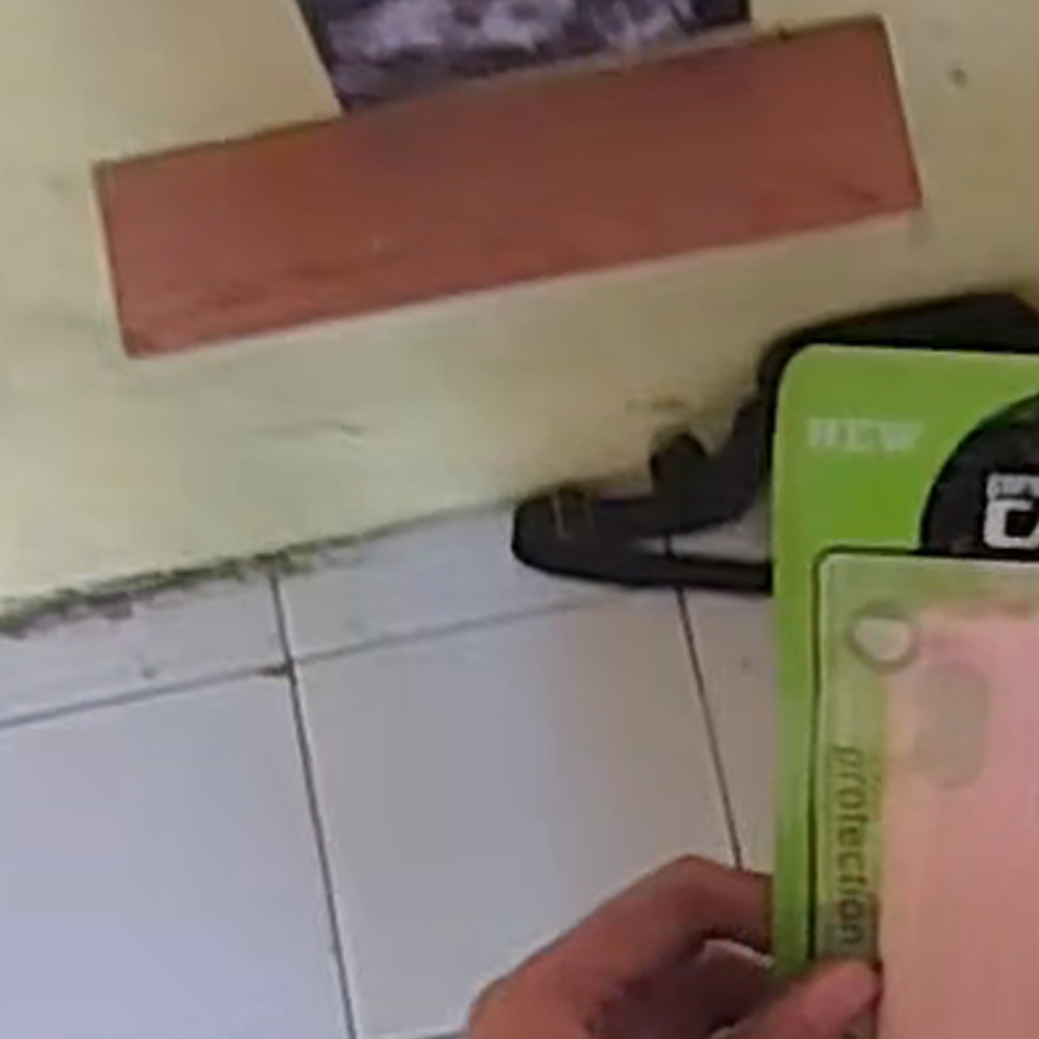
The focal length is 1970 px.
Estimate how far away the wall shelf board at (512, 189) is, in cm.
98.0
